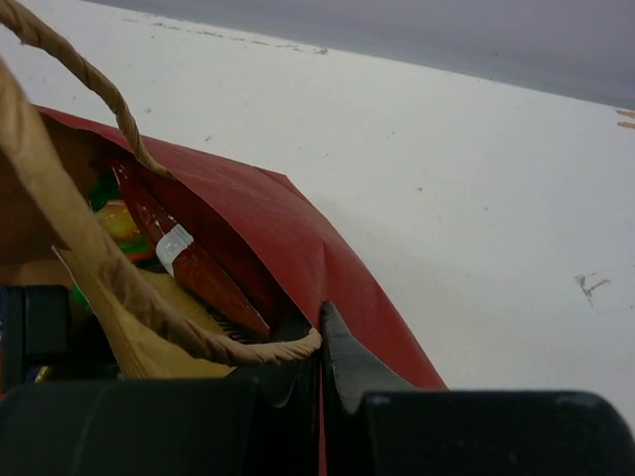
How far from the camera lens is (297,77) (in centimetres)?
55.8

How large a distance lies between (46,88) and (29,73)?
1.47 inches

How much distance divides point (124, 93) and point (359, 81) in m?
0.299

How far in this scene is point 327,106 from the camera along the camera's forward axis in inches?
21.17

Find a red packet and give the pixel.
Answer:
(196, 264)

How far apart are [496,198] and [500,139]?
84 mm

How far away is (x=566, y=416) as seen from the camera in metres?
0.032

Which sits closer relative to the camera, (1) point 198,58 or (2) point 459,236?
(2) point 459,236

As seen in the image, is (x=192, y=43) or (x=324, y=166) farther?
(x=192, y=43)

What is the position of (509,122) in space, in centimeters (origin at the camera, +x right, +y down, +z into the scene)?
(23.7, -14.3, 52.9)

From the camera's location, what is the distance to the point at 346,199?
482mm

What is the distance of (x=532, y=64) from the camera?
567 mm

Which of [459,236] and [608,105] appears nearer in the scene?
[459,236]

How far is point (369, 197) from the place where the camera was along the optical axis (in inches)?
19.04

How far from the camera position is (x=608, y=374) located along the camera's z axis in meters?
0.402

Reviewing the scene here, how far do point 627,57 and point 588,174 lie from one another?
166 mm

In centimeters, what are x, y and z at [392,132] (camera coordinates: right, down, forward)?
(9.0, -12.6, 52.1)

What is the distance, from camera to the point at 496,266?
1.473ft
